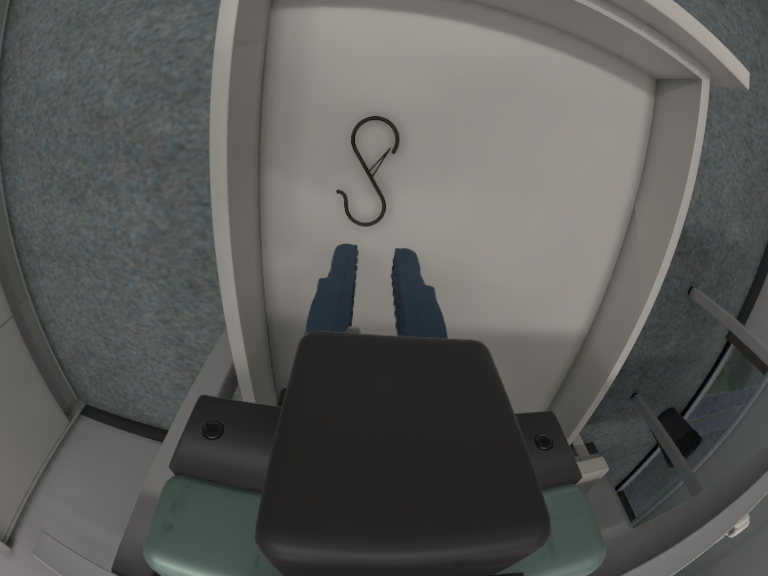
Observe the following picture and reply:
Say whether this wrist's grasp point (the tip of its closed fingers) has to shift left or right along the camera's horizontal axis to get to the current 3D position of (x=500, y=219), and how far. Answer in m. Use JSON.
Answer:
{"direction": "right", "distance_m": 0.098}

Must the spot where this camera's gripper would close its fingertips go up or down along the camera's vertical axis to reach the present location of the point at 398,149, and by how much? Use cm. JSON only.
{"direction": "up", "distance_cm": 8.5}

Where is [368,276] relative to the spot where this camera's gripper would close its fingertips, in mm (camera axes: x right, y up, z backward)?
(-8, -5, -98)

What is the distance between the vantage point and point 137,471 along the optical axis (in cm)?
90.6

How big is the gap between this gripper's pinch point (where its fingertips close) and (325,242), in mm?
95

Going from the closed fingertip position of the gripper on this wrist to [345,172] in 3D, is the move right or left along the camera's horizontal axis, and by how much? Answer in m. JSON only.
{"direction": "left", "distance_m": 0.023}

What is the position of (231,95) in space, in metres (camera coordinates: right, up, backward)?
(-0.087, 0.110, -0.149)

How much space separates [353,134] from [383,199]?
0.052 m

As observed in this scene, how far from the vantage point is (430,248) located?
256mm

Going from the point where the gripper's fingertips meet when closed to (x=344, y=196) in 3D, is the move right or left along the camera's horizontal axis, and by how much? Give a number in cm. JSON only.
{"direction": "left", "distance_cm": 2.4}

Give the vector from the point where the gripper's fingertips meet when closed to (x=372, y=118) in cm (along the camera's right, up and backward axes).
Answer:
(-0.3, 10.3, -3.7)

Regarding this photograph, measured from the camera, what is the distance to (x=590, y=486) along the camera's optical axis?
283mm

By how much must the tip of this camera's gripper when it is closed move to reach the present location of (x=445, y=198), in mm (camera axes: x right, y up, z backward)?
(51, 54, -69)

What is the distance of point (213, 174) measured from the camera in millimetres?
166

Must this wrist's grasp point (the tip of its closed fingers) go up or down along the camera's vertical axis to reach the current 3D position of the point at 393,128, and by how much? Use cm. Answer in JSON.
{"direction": "up", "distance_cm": 9.7}

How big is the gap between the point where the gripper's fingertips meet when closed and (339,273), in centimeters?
3.8

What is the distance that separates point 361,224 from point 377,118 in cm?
7.9

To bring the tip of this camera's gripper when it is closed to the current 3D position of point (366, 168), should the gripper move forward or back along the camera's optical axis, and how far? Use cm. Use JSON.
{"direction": "forward", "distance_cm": 5.3}

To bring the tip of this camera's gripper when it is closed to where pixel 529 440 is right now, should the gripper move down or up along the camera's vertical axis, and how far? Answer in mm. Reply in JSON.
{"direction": "down", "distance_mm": 46}
